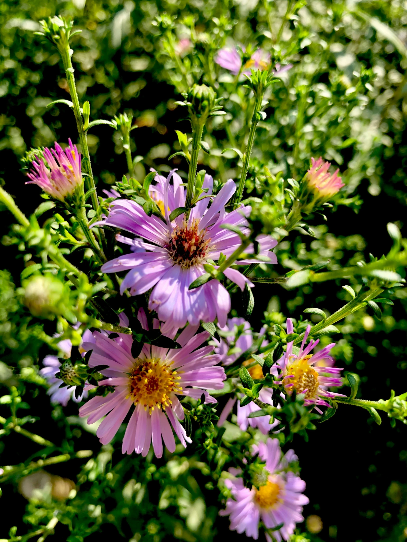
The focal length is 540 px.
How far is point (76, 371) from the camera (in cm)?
11.0
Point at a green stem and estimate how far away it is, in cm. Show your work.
Position in the image: (79, 121)
Opposite edges: (64, 45), (95, 209)
Span in the image = √((95 − 64)² + (209 − 45)²) = 167 px
Physical span ≈ 3.7 cm
Depth = focal length × physical span ÷ span in the image = 540 × 3.7 ÷ 167 = 12.0 cm
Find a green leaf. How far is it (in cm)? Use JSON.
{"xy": [247, 301], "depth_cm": 11.2}
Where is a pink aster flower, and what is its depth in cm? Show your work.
Position in the image: (182, 252)
Opposite edges: (109, 214), (250, 284)
Span in the image = √((250 − 109)² + (284 − 214)²) = 157 px
Physical span ≈ 3.5 cm
Depth = focal length × physical span ÷ span in the image = 540 × 3.5 ÷ 157 = 12.0 cm
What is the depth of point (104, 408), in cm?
12.6
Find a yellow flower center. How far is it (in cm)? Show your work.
Position in the image: (153, 384)
Opposite edges: (137, 360), (169, 405)
Span in the image = √((169 − 137)² + (405 − 360)²) = 55 px
Physical span ≈ 1.4 cm
Depth = focal length × physical span ÷ span in the image = 540 × 1.4 ÷ 55 = 13.7 cm
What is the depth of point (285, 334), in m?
0.120
